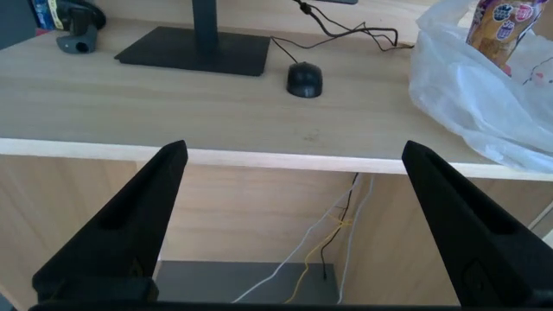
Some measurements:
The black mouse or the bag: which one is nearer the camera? From the camera's viewpoint, the closer of the black mouse and the bag is the bag.
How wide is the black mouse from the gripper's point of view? The span of the black mouse from edge to edge is 47 mm.
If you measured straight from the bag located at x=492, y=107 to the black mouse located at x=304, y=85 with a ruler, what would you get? The straight-line distance between the bag located at x=492, y=107 and the black mouse located at x=304, y=85 is 207 mm.
